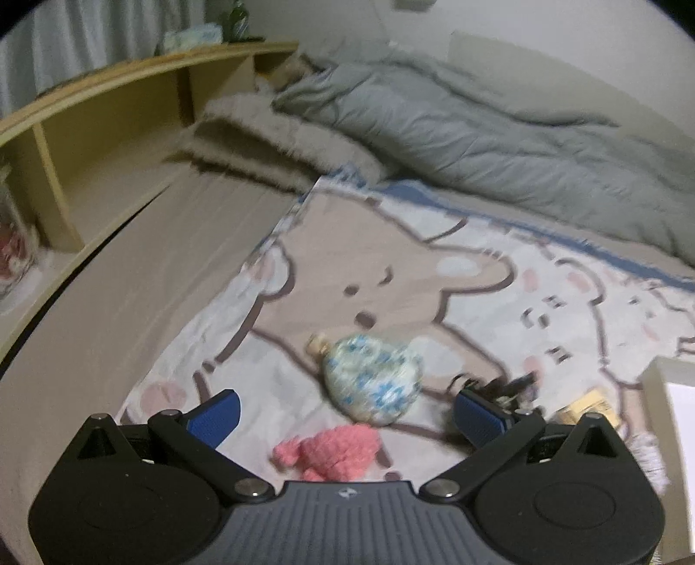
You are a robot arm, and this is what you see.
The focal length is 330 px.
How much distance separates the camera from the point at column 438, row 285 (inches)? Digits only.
16.7
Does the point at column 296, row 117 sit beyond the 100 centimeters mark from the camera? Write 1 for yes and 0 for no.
0
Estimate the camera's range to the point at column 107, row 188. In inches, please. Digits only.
22.6
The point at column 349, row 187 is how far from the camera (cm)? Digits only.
53.2
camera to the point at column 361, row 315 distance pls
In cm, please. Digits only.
38.7
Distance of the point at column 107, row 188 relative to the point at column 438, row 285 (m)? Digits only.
0.763
